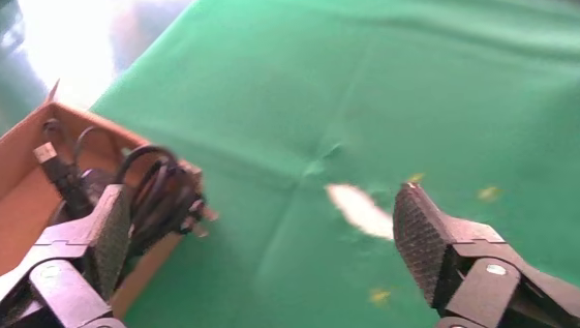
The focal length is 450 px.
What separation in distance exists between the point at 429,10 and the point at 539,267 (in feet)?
1.156

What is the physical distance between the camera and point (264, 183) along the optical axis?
1.390 ft

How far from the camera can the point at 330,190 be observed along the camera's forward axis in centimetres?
42.1

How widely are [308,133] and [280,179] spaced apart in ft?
0.209

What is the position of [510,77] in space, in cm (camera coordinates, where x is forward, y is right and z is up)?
(52.8, 23.9, 9.5)

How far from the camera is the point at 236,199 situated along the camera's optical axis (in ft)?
1.350

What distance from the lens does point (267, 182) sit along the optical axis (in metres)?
0.425

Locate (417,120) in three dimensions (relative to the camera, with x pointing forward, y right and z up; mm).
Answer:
(481, 128, 44)

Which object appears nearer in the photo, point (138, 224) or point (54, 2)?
point (138, 224)

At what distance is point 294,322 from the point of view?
34.5 centimetres

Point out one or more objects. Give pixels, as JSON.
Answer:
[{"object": "power cord", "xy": [163, 198]}]

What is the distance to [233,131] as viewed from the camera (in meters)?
0.462

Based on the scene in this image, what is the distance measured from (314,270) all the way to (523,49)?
1.247 feet

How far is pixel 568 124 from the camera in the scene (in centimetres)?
48.7

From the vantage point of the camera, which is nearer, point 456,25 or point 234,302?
point 234,302

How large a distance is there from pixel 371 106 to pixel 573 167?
19.3 centimetres

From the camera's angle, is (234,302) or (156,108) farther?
(156,108)

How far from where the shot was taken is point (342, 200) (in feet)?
1.364
